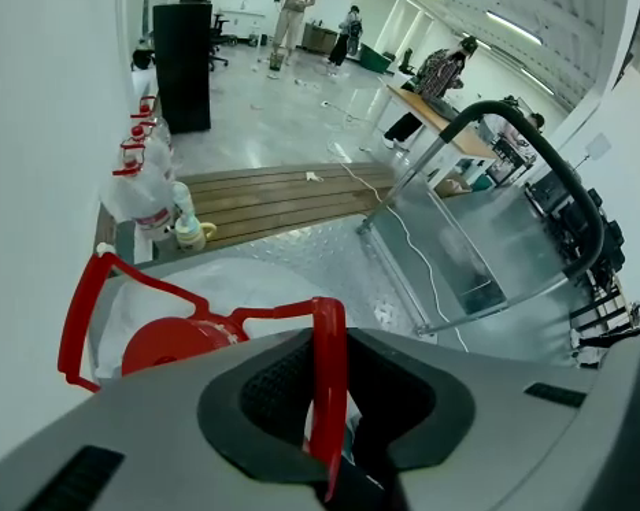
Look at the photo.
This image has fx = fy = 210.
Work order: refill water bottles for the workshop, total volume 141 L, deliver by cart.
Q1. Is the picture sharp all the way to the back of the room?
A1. No, the people and furniture in the background look soft and lack fine detail.

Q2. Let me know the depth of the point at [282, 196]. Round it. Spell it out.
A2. one hundred twenty-seven centimetres

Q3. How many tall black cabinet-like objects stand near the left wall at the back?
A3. There is one.

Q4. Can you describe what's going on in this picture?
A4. A gripper in the foreground is around a bright red handle-like part, with a metal platform cart just beyond it. Large clear bottles stand along the white wall on the left. Farther back is a bright, shiny-floored room with people, a wooden-topped table and office furniture.

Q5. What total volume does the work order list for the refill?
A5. 141 L

